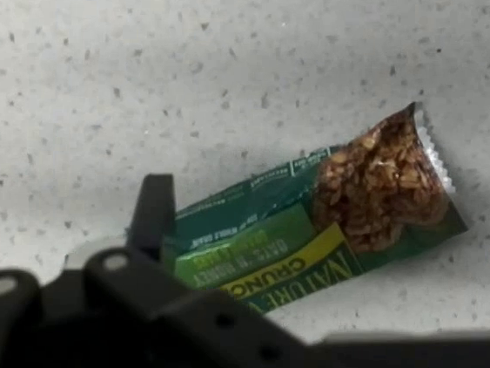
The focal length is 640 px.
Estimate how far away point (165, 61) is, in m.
0.200
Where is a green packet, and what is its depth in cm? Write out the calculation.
Position in the image: (349, 209)
Edges: (283, 164), (336, 282)
Size in the image = √((336 - 283)² + (282 - 164)²) = 129 px
Physical size ≈ 4.1 cm
Depth = focal length × physical size / size in the image = 640 × 4.1 / 129 = 20.3 cm
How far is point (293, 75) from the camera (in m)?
0.200
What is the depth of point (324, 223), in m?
0.194
